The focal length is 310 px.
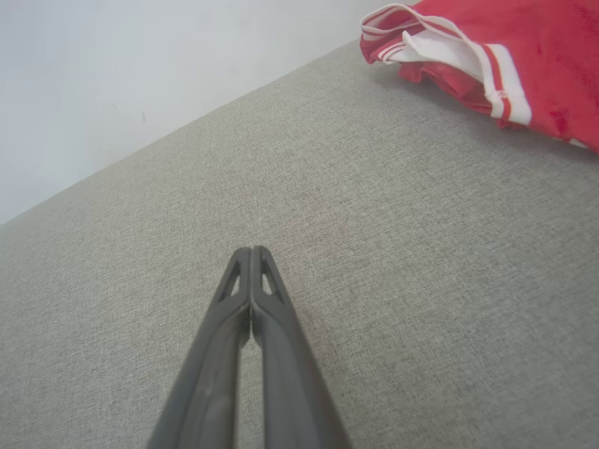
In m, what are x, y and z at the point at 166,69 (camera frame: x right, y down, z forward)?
(-0.225, -0.264, 0.516)

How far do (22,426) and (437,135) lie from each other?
0.304m

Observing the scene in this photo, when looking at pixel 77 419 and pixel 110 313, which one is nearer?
pixel 77 419

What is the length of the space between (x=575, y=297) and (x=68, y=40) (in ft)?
2.159

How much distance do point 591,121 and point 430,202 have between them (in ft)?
0.261

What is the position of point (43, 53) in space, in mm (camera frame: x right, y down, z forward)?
(-407, -276, 454)

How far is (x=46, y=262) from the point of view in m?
0.243

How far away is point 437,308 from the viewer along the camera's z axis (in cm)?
13.6

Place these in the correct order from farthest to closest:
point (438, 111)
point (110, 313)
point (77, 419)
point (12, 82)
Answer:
point (12, 82) → point (438, 111) → point (110, 313) → point (77, 419)

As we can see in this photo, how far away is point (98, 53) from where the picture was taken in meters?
0.477

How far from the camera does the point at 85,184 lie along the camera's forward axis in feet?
1.187

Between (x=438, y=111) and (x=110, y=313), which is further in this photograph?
(x=438, y=111)

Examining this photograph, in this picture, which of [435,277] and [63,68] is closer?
[435,277]

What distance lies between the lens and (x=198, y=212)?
223mm

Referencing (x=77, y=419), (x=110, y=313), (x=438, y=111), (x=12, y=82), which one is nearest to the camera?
(x=77, y=419)

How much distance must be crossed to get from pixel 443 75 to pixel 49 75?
1.921 feet

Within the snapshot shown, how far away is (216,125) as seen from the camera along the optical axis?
34.0 centimetres

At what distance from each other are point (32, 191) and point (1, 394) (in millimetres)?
550

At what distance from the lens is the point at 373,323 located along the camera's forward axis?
139 mm

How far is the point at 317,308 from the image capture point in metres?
0.149

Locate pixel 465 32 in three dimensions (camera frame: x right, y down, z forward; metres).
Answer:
(0.101, -0.117, 0.206)

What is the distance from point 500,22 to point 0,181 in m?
0.771

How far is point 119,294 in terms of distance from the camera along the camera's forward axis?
7.41 inches
